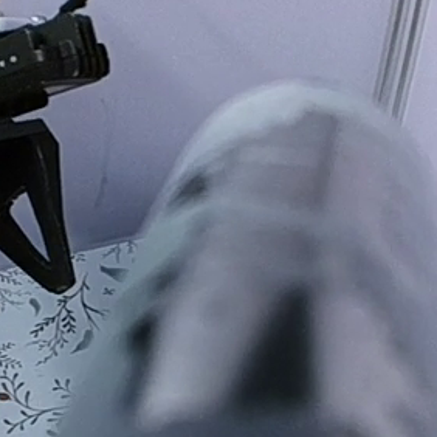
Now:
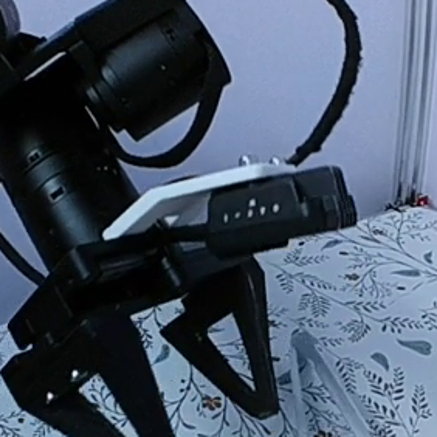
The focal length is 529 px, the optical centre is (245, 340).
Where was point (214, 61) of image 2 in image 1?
moved
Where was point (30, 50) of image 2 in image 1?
moved
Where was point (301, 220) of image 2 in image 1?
moved
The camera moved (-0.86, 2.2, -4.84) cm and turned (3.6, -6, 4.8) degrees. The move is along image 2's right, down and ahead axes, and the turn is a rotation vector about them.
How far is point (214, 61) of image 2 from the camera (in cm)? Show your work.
In image 1: it moved, so can't triangulate
Depth by eye ≈ 21.9 cm
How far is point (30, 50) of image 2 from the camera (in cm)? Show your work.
In image 1: it moved, so can't triangulate
Depth by eye ≈ 20.4 cm
